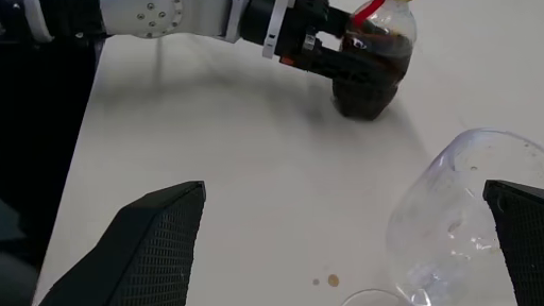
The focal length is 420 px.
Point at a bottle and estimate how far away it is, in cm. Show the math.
Location: (383, 27)
Edges: (345, 33), (411, 53)
Apparent size = √((411 − 345)² + (53 − 33)²) = 69 px
Physical size ≈ 6.5 cm
Distance from the camera = focal length × physical size / apparent size = 420 × 6.5 / 69 = 39.6 cm
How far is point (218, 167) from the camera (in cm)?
36.1
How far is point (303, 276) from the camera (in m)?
0.307
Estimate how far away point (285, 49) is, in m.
0.369
